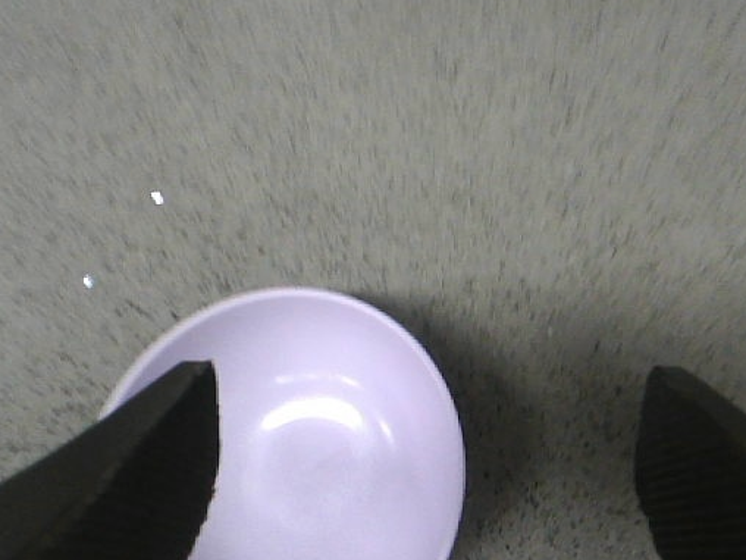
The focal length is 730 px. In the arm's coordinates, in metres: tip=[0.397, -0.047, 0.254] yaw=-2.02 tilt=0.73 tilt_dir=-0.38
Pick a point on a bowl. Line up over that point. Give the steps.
Bowl: pixel (335, 512)
Going straight down, the gripper lands at: (450, 468)
Error right in the picture ≈ -0.045 m
Error up in the picture ≈ -0.014 m
Picture right, in the arm's axes = (cos(yaw), sin(yaw)) = (cos(-2.02), sin(-2.02)) = (-0.434, -0.901)
Picture up, in the arm's axes = (-sin(yaw), cos(yaw)) = (0.901, -0.434)
Move = error right · picture right + error up · picture up = -0.045 · (-0.434, -0.901) + (-0.014) · (0.901, -0.434) = (0.007, 0.047) m
Target = tip + move = (0.397, -0.047) + (0.007, 0.047) = (0.404, 0.000) m
Distance to move = √(0.007² + 0.047²) = 0.048 m
Lined up already (within 0.02 m)? 0.048 ≥ 0.02, so no
